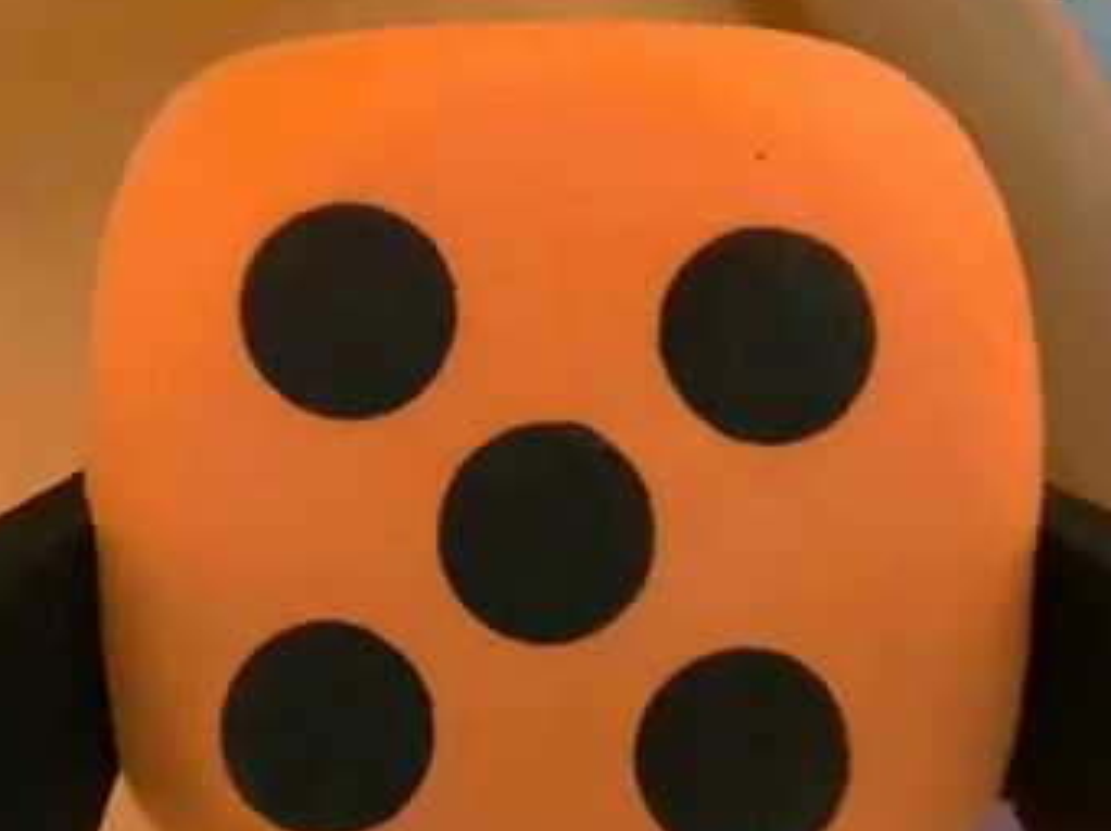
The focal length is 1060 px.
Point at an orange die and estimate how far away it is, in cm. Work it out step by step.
Location: (555, 451)
Edge pixels: (89, 456), (1040, 456)
Apparent span = 1040 - 89 = 951 px
Real span: about 7.3 cm
Distance = focal length * real span / apparent span = 1060 * 7.3 / 951 = 8.1 cm
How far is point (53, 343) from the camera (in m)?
0.18
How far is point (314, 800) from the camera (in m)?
0.08
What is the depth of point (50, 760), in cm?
7.4
